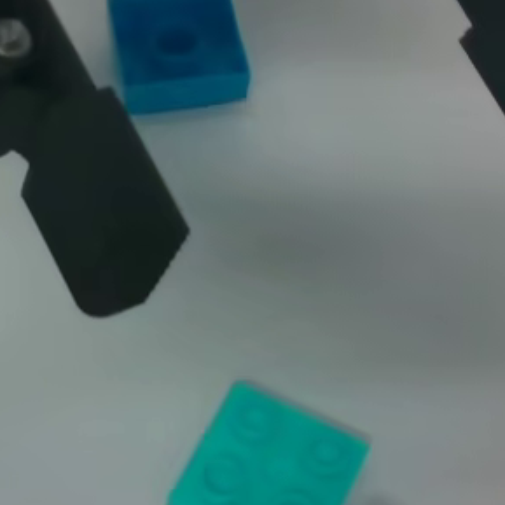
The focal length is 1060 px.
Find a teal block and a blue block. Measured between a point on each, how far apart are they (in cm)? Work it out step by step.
Teal block: pixel (273, 470), depth ≈ 21.5 cm
Blue block: pixel (179, 48), depth ≈ 26.0 cm
Offset in the image plane ≈ 10.0 cm
Depth offset = 26.0 - 21.5 = 4.5 cm
Distance = sqrt(offset in the image plane^2 + depth offset^2) = sqrt(10.0^2 + 4.5^2) = 11.0 cm
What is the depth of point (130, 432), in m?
0.229
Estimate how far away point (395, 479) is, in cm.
22.3
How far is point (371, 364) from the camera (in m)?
0.236
